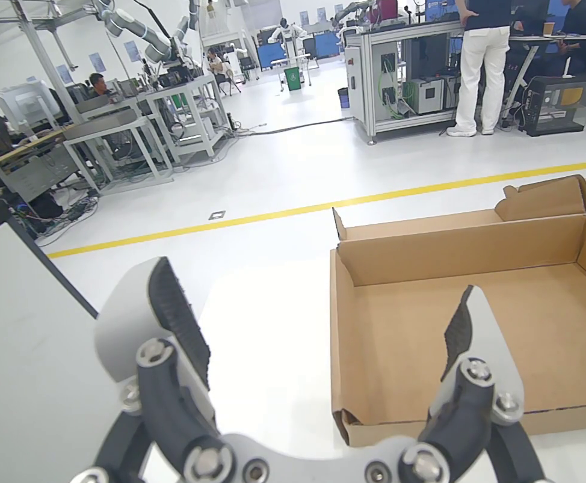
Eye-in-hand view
Who's closer to the camera, the surface at x=77, y=427 or the surface at x=577, y=435? Answer in a sentence. Answer: Comparing the surface at x=77, y=427 with the surface at x=577, y=435, the nearer to the camera is the surface at x=577, y=435.
Work out how far the surface at x=570, y=242 is from the camera's viewpoint. Answer in a sentence. Answer: The distance from the camera to the surface at x=570, y=242 comes out to 0.322 metres.
Looking at this photo, what's the depth of the surface at x=306, y=88? Answer in a sentence. Answer: The surface at x=306, y=88 sits 5.494 metres from the camera.
Depth reading at the surface at x=248, y=61? Answer in a sentence. Answer: The depth of the surface at x=248, y=61 is 6.359 metres.
closer to camera: the surface at x=181, y=147 or the surface at x=508, y=229? Answer in a sentence. Answer: Between the surface at x=181, y=147 and the surface at x=508, y=229, the one closer to the camera is the surface at x=508, y=229.
Any idea how far the surface at x=181, y=147 is from the surface at x=248, y=61? Answer in a sentence. Answer: The direct distance between the surface at x=181, y=147 and the surface at x=248, y=61 works out to 3.790 metres.
